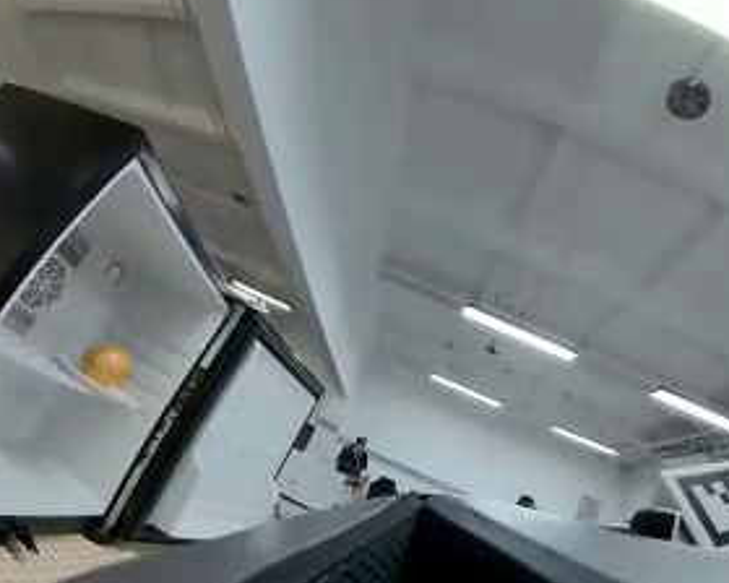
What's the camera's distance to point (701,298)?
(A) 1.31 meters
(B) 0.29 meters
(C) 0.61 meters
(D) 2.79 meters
(D) 2.79 meters
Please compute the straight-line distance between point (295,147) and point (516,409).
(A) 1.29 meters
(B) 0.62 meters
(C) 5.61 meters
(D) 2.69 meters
(C) 5.61 meters
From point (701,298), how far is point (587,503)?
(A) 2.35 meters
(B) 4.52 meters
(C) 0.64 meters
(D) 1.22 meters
(B) 4.52 meters
